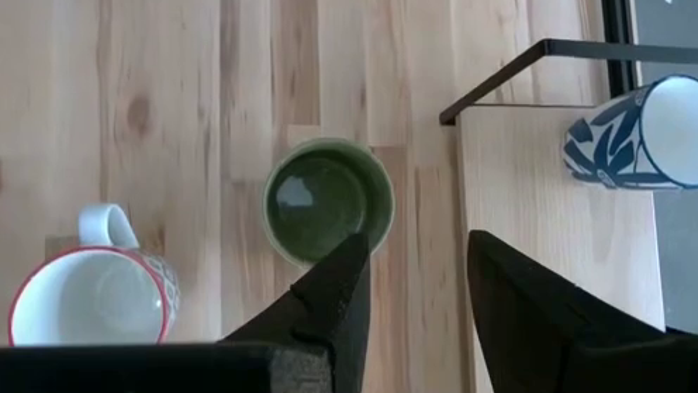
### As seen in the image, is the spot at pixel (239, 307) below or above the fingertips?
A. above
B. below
B. below

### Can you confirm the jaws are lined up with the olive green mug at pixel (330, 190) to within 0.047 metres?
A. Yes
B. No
B. No

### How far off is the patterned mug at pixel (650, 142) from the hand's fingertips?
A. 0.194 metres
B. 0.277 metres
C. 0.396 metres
B. 0.277 metres

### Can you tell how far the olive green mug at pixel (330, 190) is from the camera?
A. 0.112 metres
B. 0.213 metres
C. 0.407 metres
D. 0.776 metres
C. 0.407 metres

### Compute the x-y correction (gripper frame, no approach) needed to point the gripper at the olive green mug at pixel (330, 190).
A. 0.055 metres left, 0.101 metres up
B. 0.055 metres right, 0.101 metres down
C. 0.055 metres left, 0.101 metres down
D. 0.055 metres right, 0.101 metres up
C. 0.055 metres left, 0.101 metres down

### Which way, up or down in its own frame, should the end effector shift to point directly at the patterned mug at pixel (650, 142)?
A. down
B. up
A. down

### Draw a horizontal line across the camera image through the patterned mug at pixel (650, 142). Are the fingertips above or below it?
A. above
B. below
B. below

